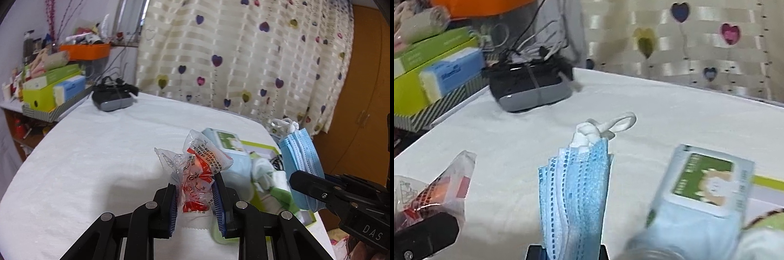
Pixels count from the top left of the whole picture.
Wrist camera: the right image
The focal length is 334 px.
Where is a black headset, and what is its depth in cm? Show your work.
Position in the image: (529, 88)
Edges: (490, 90), (572, 77)
Size in the image = √((572 - 490)² + (90 - 77)²) = 83 px
Actual size ≈ 15.0 cm
Distance from the camera = focal length · actual size / size in the image = 334 · 15.0 / 83 = 60.4 cm
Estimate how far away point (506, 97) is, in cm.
55.9
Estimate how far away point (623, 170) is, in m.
0.417
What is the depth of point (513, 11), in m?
0.854
